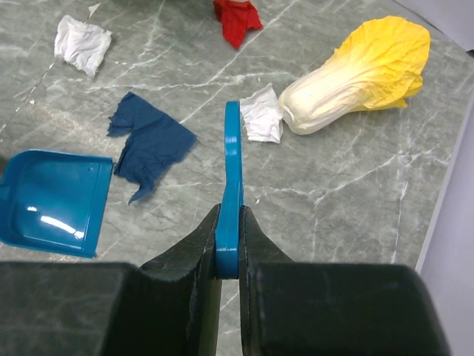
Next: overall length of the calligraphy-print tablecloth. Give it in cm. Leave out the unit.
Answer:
not in frame
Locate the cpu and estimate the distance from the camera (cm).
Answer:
no cpu in this image
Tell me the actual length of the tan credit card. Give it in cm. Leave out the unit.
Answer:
not in frame
